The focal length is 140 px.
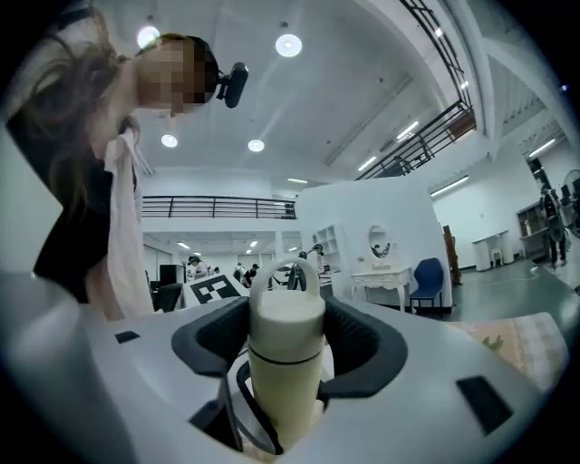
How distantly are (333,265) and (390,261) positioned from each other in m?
1.359

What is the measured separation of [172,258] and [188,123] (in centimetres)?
685.1

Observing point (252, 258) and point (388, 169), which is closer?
point (388, 169)

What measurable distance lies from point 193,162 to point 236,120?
9.184 feet

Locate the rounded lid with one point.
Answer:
(286, 322)

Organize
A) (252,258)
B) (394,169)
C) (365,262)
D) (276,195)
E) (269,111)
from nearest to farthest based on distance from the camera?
(365,262)
(394,169)
(269,111)
(276,195)
(252,258)

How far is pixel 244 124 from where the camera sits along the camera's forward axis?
4.070 m

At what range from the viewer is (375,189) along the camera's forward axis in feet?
7.524

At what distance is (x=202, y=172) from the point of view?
496.4 centimetres

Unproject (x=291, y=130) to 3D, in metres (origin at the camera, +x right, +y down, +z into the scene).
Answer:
(0.121, -3.808, 4.575)

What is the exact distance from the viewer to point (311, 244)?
413.9 centimetres

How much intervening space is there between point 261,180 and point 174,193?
356.6 centimetres

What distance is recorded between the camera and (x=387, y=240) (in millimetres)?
2055

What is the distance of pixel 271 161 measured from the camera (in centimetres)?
599.3

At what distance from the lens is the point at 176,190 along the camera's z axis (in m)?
4.286

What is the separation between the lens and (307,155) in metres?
5.922

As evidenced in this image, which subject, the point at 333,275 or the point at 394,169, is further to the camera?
the point at 394,169

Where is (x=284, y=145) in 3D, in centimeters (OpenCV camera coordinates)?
(-17.3, -353.5, 524.1)
